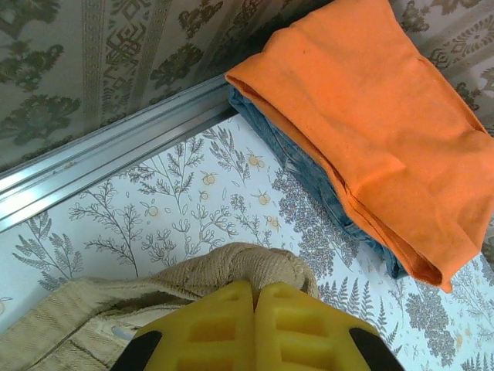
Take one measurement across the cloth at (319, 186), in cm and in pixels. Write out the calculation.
True span ~ 31.6 cm
Edge pixels: (231, 87), (400, 277)
Span in the image = sqrt((400 - 231)**2 + (277 - 87)**2) = 254 px
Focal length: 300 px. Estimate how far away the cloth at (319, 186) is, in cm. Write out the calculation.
Depth = focal length * true span / span in the image = 300 * 31.6 / 254 = 37.3 cm
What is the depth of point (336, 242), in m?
0.38
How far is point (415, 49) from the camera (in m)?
0.43
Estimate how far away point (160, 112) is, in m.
0.35
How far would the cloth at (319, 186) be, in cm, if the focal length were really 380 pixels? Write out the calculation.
Depth = focal length * true span / span in the image = 380 * 31.6 / 254 = 47.3 cm
